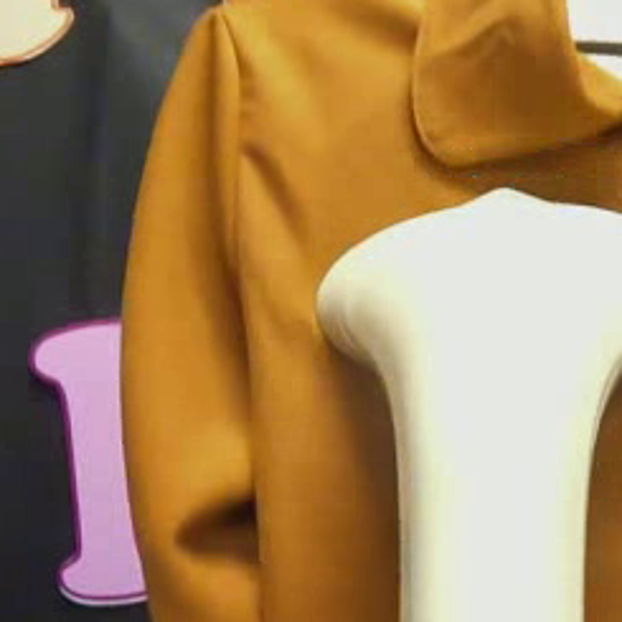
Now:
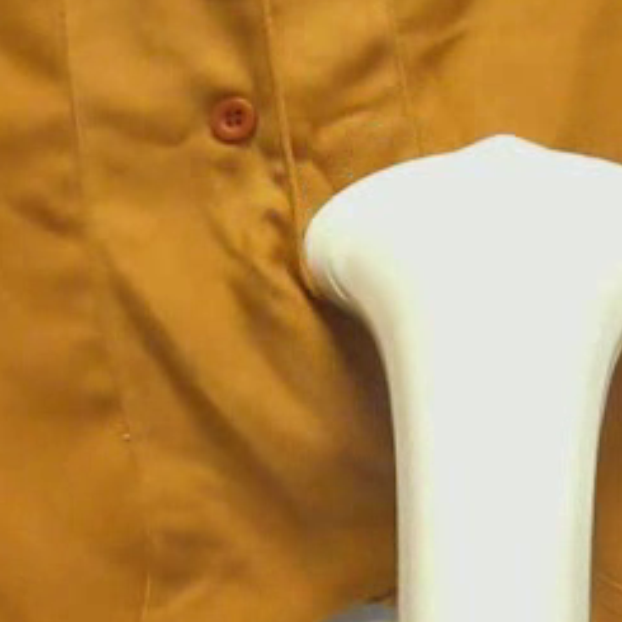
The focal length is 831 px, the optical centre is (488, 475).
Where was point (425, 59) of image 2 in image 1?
out of view
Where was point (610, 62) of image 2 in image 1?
out of view
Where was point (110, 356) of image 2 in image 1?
out of view
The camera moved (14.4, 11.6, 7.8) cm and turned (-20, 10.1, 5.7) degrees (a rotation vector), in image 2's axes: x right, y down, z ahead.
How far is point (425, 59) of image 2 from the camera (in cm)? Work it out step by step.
Match in image 1: out of view, so can't triangulate
Estimated depth ≈ 22.1 cm
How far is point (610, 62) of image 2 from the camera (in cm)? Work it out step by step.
Match in image 1: out of view, so can't triangulate
Estimated depth ≈ 23.1 cm
